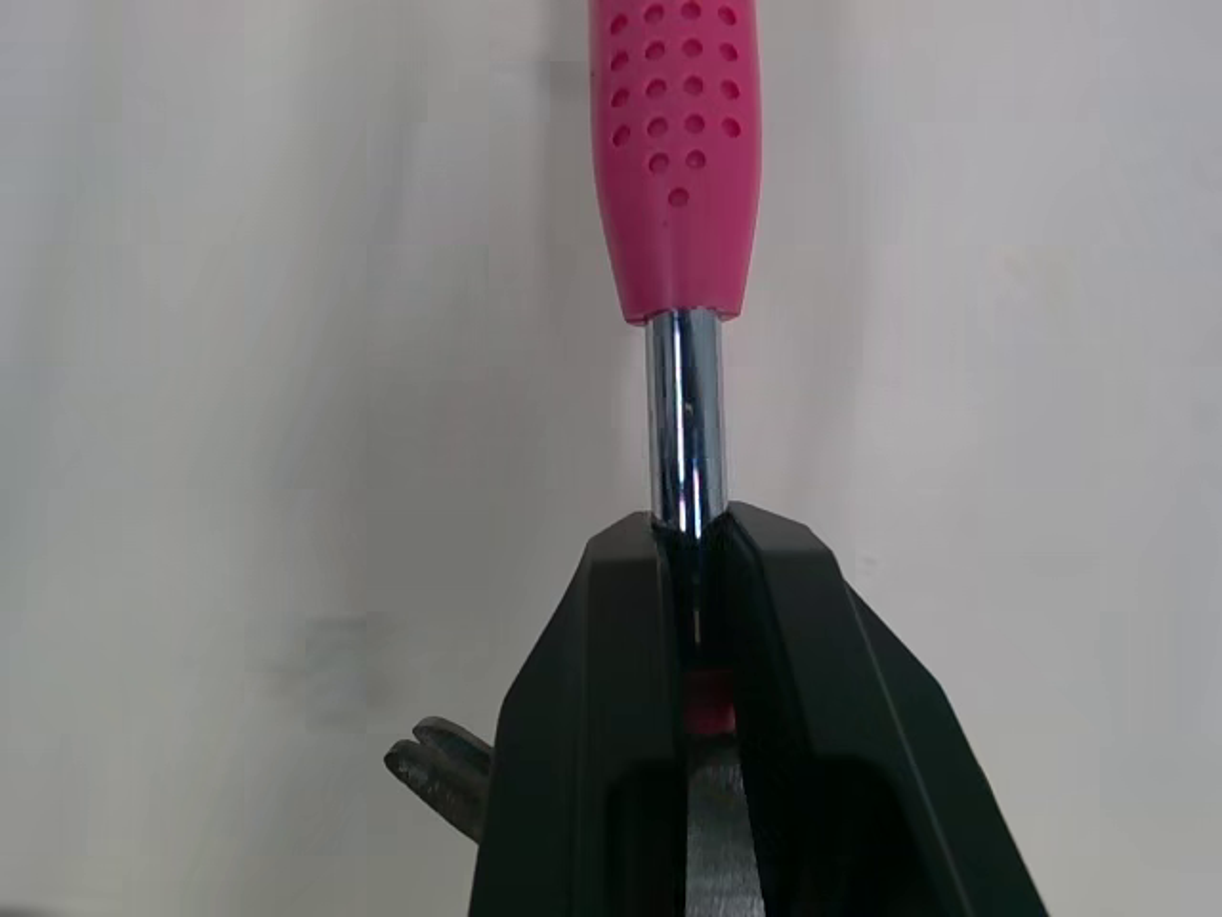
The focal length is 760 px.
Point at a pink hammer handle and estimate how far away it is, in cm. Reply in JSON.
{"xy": [673, 62], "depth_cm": 9.5}
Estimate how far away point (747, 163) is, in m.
0.096
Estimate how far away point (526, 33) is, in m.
0.165
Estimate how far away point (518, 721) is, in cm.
6.4
